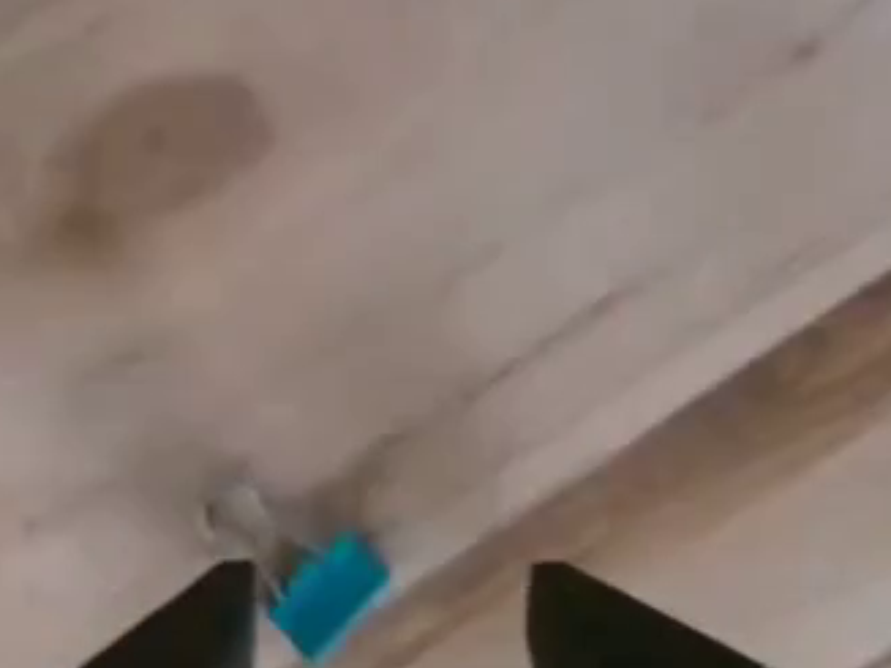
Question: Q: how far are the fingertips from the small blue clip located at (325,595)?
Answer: 0.010 metres

